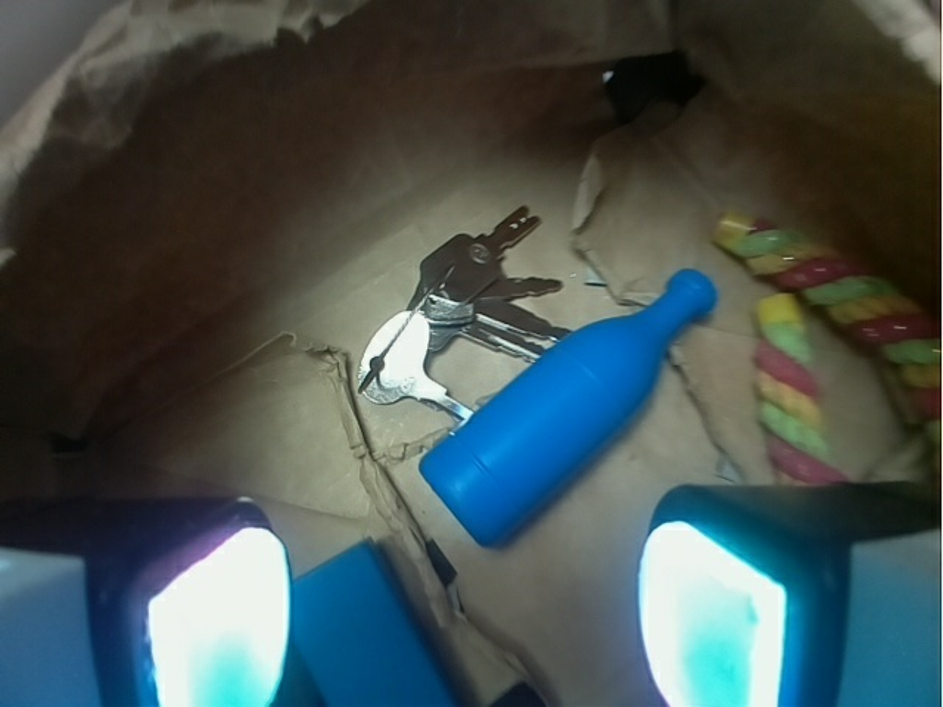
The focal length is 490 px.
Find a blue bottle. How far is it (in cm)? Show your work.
Location: (522, 448)
Edges: (544, 354), (615, 436)
Size in pixels = √((615 - 544)² + (436 - 354)²) = 108 px
Physical size ≈ 3.1 cm
Depth = focal length · physical size / size in pixels = 490 · 3.1 / 108 = 14.1 cm
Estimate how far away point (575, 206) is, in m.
0.164
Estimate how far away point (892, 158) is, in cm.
11.3
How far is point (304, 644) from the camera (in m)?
0.123
